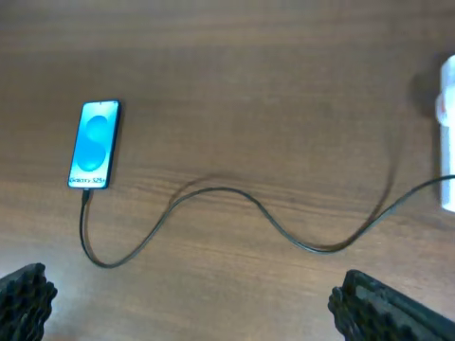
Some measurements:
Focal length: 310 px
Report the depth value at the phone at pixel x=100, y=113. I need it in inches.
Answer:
It's 21.4 inches away.
